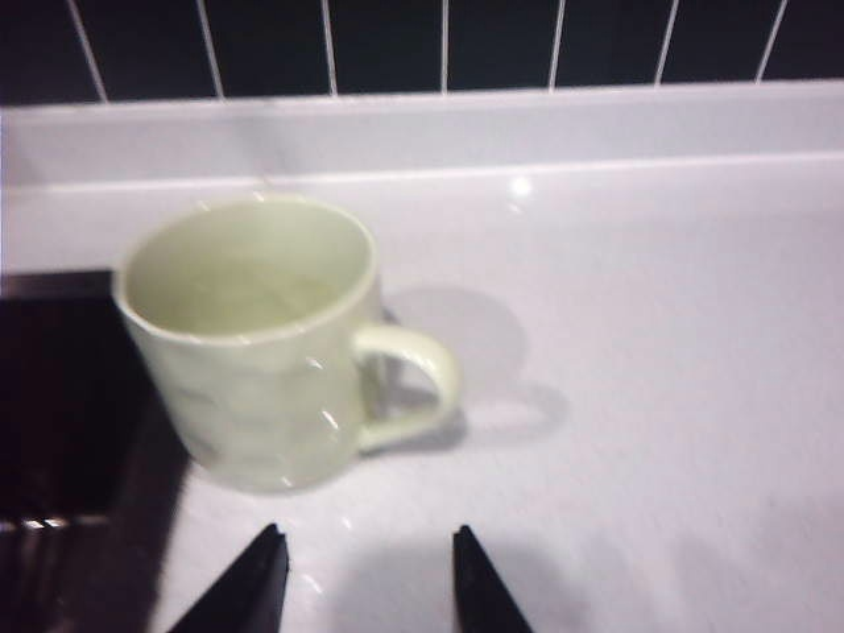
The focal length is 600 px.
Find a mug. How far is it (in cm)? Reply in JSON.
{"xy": [256, 343], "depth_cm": 18.0}
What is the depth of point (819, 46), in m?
0.429
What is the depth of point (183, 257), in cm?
23.2
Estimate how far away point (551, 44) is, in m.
0.413
